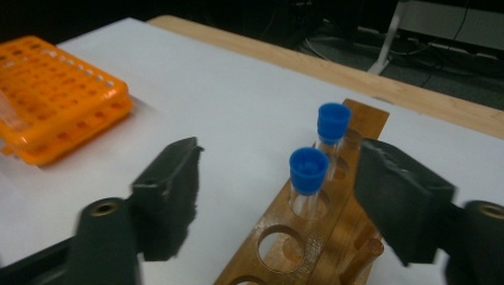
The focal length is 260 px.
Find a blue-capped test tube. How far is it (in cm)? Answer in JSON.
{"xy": [308, 162], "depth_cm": 11.4}
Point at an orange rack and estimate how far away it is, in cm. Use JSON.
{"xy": [63, 99], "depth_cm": 28.3}
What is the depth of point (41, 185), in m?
0.257
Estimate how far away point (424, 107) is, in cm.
36.4
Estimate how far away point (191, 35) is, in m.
0.545
